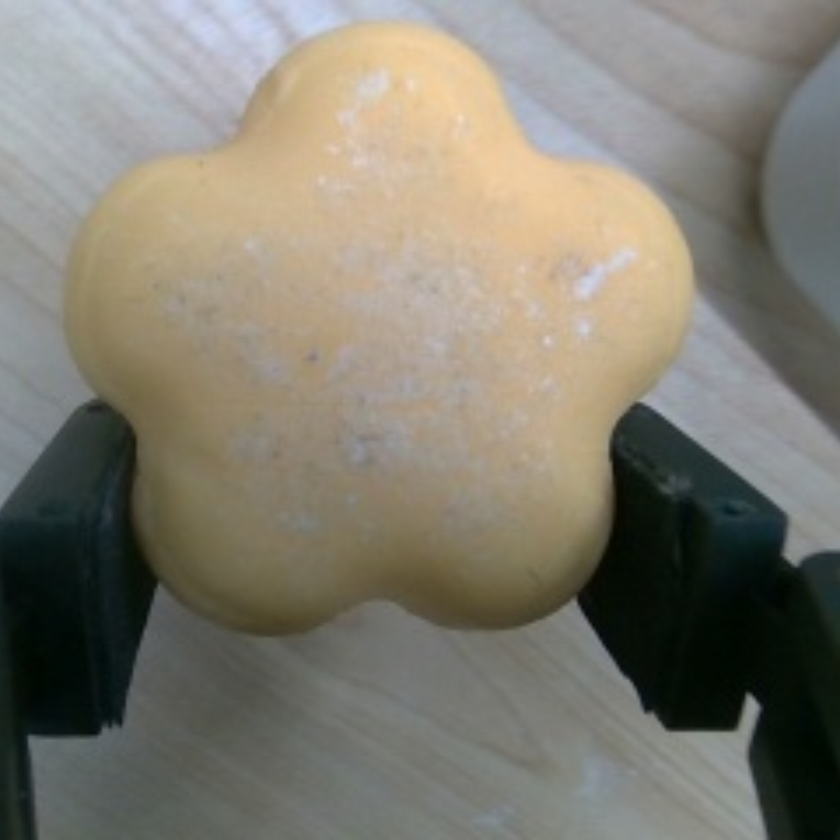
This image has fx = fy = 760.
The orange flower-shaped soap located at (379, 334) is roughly 60 millimeters across.
